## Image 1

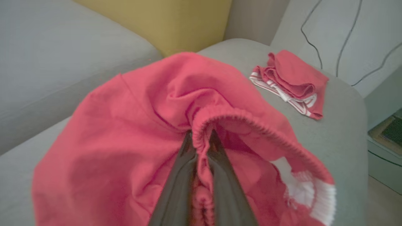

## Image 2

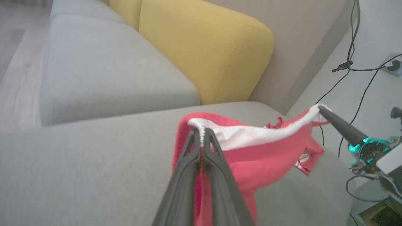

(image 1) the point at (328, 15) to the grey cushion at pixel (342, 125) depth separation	34cm.
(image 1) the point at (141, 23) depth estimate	66cm.
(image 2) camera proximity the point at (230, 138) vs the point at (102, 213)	The point at (230, 138).
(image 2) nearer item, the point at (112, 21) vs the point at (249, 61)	The point at (249, 61).
